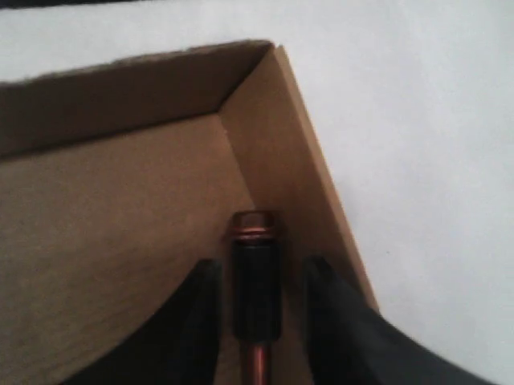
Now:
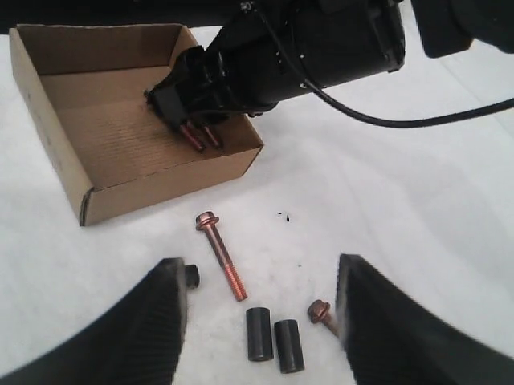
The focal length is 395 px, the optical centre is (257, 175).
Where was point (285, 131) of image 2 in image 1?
[448, 300]
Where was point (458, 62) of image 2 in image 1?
out of view
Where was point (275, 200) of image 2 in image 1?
out of view
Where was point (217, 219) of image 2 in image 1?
out of view
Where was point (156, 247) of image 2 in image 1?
out of view
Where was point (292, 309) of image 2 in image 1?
out of view
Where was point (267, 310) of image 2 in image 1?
out of view
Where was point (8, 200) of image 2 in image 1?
out of view
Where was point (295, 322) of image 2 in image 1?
out of view
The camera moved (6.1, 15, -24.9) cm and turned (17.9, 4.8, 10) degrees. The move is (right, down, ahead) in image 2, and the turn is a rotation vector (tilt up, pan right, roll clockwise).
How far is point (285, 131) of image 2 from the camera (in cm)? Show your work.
In image 1: (448, 300)
Lens distortion: small
With the camera's turn undone = (448, 300) rotated by (-17.9, -4.8, -10) degrees = (465, 407)
Disparity in y = 407 - 131 = 276 px
Pixels from centre = 407 - 175 = 232 px
Depth = (focal length · move down - pixels from centre · move ahead) / disparity = (395 · 15 - 232 · (-24.9)) / 276 = (5925 - (-5776.8)) / 276 = 11701.8 / 276 = 42.4 cm
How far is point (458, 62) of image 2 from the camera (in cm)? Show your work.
In image 1: out of view, so can't triangulate
Depth by eye ≈ 63.7 cm
